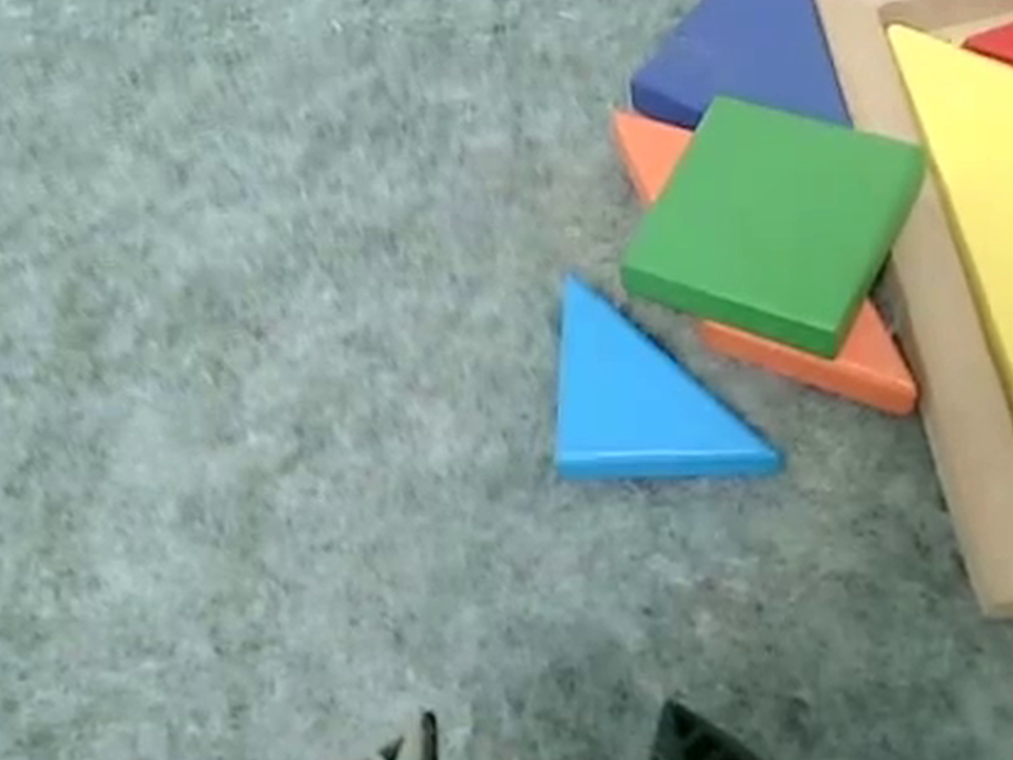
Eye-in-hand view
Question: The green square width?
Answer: I'd estimate 0.034 metres.

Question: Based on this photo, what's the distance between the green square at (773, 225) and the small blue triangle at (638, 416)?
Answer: About 0.034 metres.

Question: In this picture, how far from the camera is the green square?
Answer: 0.163 metres.

